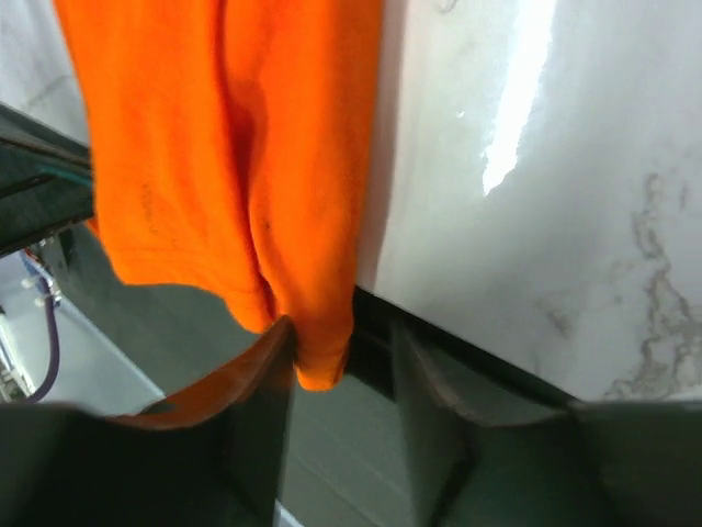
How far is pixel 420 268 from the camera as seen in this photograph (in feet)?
0.374

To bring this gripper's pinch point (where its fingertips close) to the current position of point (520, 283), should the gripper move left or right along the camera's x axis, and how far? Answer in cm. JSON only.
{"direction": "right", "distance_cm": 4.1}

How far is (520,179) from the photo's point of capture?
8.9 cm

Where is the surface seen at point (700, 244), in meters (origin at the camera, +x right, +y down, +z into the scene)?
(0.061, -0.003, 0.073)

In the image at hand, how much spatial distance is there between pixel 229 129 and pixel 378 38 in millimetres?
51

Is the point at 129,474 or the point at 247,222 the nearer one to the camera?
the point at 129,474

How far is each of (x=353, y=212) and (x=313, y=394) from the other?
8.5 cm

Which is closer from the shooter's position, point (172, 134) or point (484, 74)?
point (484, 74)

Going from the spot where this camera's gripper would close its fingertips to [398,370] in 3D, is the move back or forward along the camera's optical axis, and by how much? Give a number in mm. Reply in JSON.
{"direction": "back", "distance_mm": 28}

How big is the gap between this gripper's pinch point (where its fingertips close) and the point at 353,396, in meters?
0.026

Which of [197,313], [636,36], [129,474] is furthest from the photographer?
[197,313]

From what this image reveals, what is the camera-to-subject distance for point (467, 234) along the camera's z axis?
0.102 metres

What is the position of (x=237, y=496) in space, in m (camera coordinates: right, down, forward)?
(-0.018, 0.037, 0.068)

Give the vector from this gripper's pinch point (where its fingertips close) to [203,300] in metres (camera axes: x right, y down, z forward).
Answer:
(-0.065, -0.004, 0.049)

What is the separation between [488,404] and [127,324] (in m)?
0.260

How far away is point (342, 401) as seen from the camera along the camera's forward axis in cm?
15.5

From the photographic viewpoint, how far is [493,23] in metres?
0.082

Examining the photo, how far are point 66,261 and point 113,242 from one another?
0.509 ft

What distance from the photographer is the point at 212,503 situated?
6.2 cm

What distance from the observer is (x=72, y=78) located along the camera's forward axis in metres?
0.207

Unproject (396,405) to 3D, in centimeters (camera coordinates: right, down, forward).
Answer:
(1.5, 4.5, 13.8)

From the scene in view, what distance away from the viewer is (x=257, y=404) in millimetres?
82

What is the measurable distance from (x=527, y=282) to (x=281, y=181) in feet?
0.221

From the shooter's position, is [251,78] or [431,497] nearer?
[431,497]

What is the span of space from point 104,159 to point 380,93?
0.375ft

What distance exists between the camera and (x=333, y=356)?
0.445ft

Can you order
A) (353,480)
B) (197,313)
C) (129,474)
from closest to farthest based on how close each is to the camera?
(129,474)
(353,480)
(197,313)
